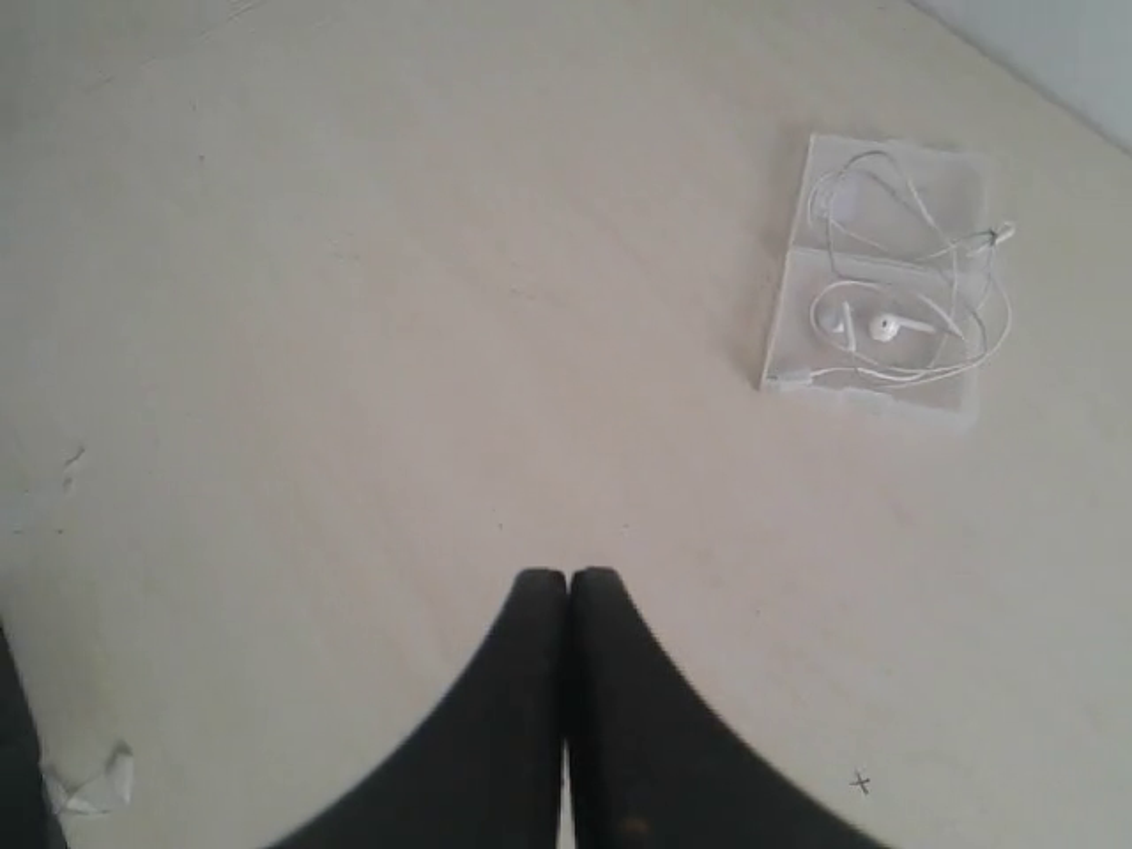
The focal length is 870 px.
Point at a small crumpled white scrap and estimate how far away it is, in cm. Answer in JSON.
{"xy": [94, 784], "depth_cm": 43.2}
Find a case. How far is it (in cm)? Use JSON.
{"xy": [791, 319], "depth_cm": 52.0}
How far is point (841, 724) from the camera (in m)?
0.412
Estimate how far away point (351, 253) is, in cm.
58.1
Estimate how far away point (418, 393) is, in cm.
52.3
